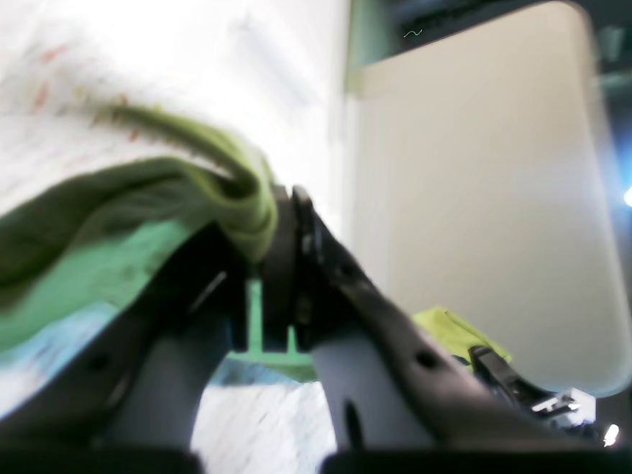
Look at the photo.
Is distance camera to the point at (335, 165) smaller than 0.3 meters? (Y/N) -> N
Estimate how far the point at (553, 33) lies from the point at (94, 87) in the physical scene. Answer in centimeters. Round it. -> Approximately 81 centimeters.
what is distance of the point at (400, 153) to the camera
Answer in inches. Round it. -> I'd estimate 34 inches.
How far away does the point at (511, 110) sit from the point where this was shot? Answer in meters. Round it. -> Somewhere near 0.78 meters.
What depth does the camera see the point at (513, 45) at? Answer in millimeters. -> About 807 millimeters from the camera.
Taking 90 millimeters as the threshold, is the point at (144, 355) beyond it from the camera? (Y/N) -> N
